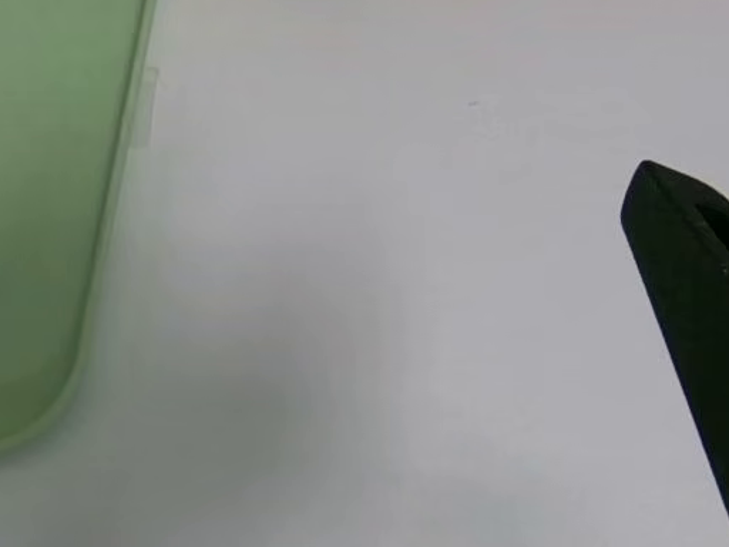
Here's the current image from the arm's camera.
<question>What's the distance between the tabletop at <477, 140> and the point at <157, 210> (millimeters)?</question>
<answer>109</answer>
<question>Of the two, the point at <242, 400> and the point at <464, 69>, which is closest to the camera?</question>
<answer>point at <242, 400></answer>
<question>Find the distance between the tabletop at <477, 140> and the camera. (Unit: millimeters)</question>
<answer>317</answer>
<question>I'm checking: the point at <222, 413> further than 200 millimeters from the camera? Answer yes or no.</question>
<answer>yes</answer>
<question>Check whether the distance from the camera to the point at <358, 322> is below 200 millimeters. Answer yes or no.</question>
<answer>no</answer>
